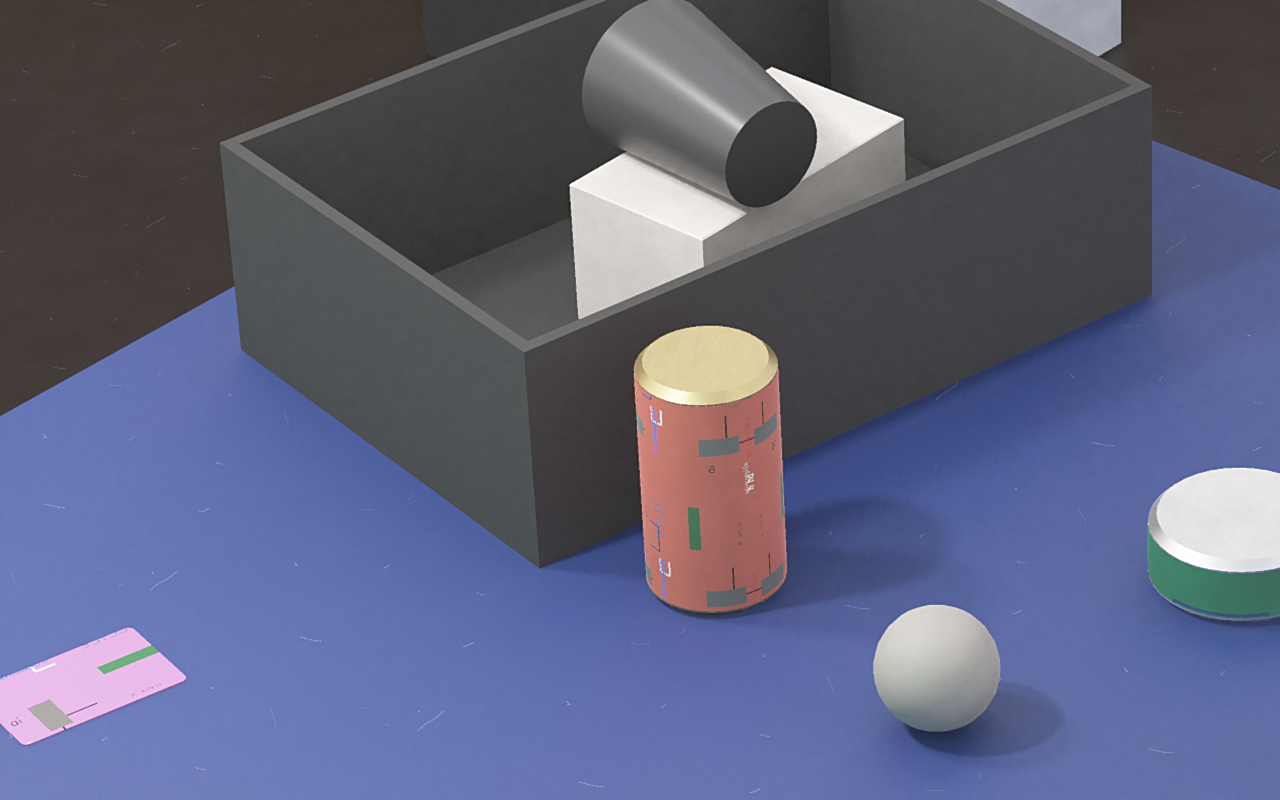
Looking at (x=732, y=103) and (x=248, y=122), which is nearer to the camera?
(x=732, y=103)

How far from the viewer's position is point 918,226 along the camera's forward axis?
2668mm

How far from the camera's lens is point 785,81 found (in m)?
2.827

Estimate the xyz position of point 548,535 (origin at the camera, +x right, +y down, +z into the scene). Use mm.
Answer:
(-43, 64, 2602)

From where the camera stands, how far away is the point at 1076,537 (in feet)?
8.555

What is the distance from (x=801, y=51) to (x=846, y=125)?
153 mm

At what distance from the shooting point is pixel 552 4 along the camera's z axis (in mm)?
4205

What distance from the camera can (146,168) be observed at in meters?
4.216

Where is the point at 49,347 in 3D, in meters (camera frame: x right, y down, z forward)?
(-0.427, -0.038, 4.000)

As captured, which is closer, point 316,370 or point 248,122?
point 316,370

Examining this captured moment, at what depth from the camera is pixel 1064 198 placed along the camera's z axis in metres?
2.722

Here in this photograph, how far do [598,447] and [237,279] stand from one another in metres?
0.259

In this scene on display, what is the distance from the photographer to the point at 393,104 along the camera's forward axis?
109.22 inches

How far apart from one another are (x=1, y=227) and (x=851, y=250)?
161.3 cm

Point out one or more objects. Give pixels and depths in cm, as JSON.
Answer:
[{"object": "ball", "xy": [936, 668], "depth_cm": 244.5}, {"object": "card", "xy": [83, 685], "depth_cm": 254.4}]

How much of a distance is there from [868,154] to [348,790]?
0.495m

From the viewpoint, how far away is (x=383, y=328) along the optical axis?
265.2cm
